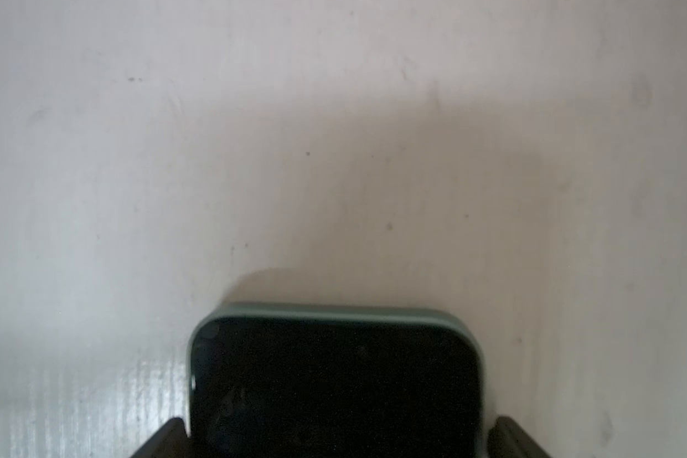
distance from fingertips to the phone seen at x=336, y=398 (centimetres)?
The gap is 1.4cm.
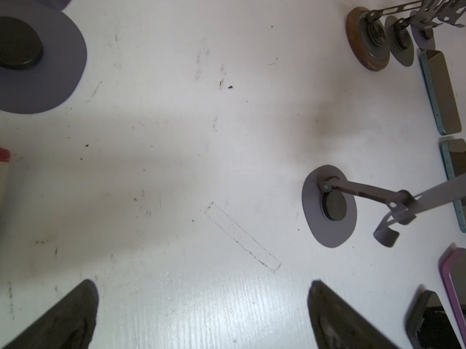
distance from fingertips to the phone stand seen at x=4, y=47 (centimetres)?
The gap is 18.8cm.
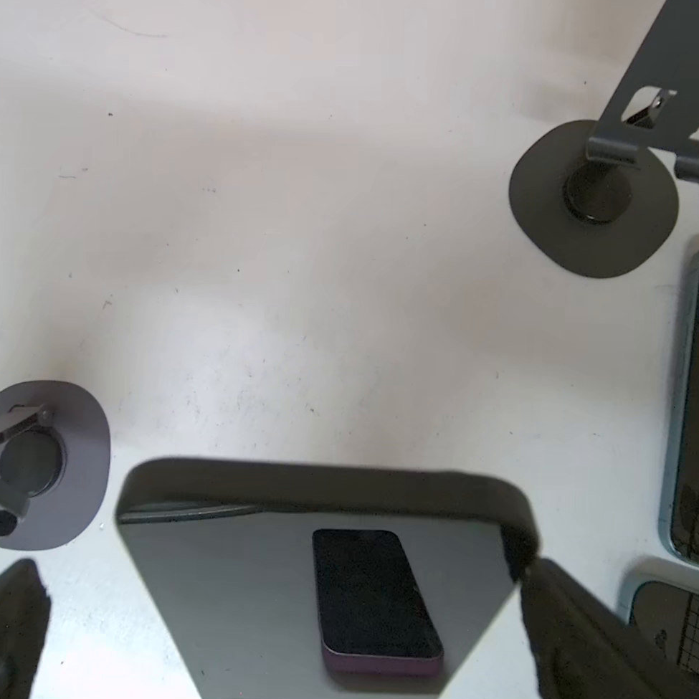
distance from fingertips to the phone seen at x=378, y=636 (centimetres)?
The gap is 3.2cm.
